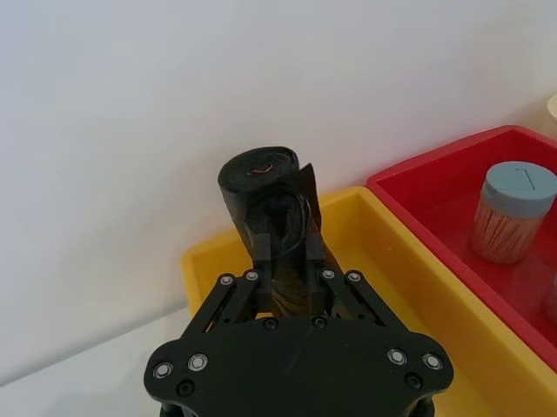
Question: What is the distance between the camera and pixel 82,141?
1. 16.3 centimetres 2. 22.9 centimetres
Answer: 2

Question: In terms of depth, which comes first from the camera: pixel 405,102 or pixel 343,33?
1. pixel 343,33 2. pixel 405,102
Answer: 1

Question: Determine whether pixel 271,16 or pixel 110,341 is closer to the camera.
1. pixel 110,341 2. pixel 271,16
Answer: 2

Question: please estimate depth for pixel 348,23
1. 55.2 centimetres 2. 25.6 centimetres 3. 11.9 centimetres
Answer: 2

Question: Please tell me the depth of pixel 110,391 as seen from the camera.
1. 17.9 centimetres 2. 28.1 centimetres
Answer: 2

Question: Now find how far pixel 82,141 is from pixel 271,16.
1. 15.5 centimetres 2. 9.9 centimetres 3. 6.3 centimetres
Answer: 1

